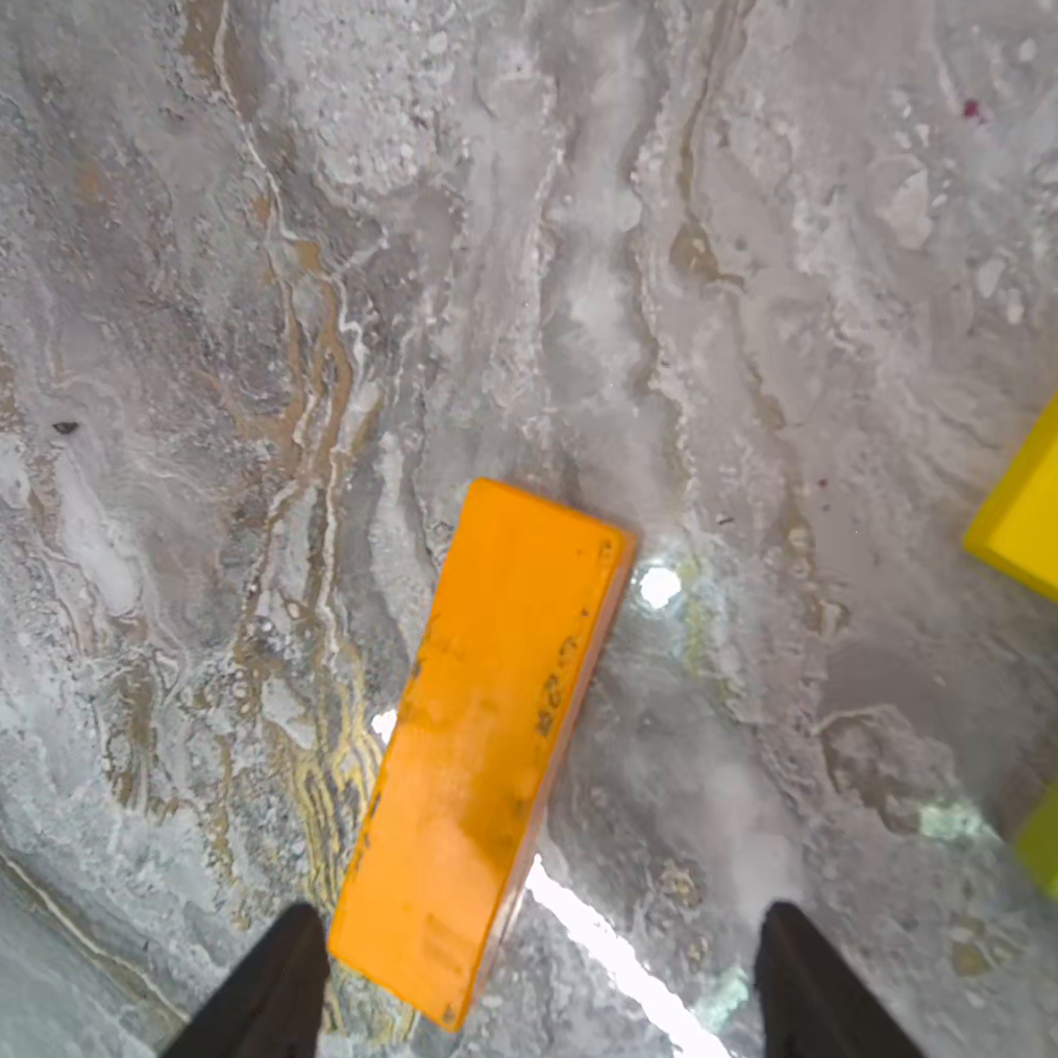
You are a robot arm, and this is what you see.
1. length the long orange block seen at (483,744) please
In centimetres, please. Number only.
8.7
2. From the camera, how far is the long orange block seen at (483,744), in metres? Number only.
0.120
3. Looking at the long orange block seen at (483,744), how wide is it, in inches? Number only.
1.2
